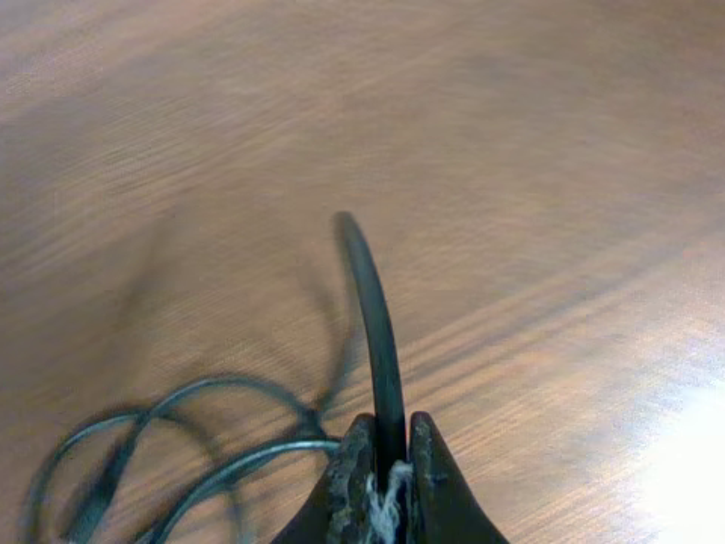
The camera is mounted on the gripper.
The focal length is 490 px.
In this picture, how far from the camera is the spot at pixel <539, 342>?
Depth: 25cm.
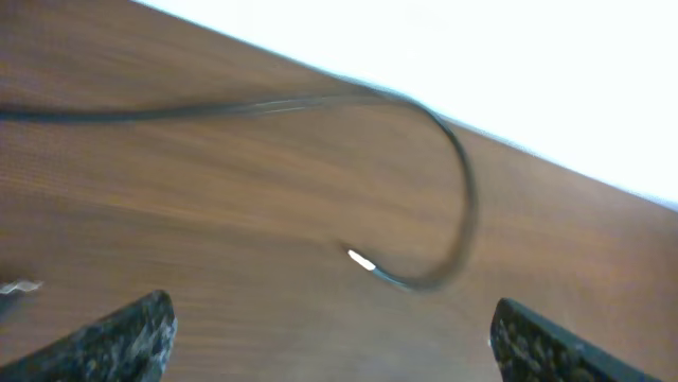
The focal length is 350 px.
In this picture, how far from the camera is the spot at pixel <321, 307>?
Depth: 28cm.
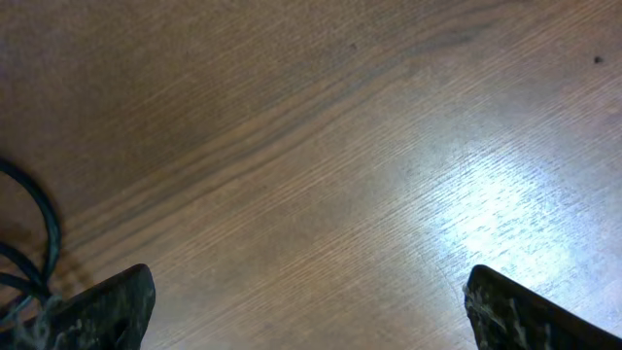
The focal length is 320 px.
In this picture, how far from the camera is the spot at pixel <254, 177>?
Depth: 20cm.
